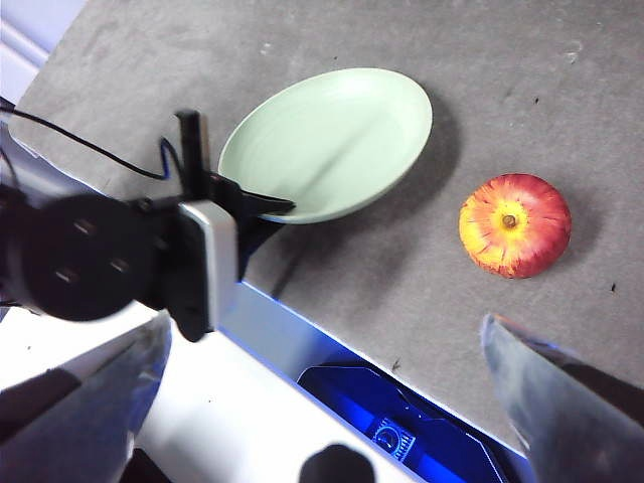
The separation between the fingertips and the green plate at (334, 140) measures 335 mm.
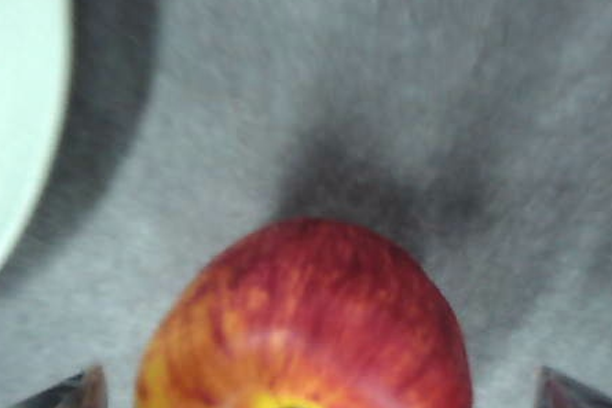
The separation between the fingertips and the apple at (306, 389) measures 22 mm.
